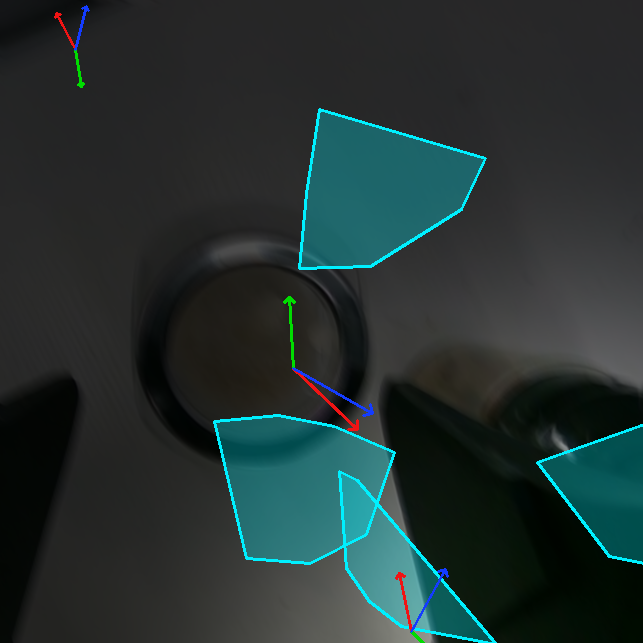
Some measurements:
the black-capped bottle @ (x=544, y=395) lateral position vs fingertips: 9.6 cm to the right
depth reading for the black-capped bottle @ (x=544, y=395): 15.9 cm
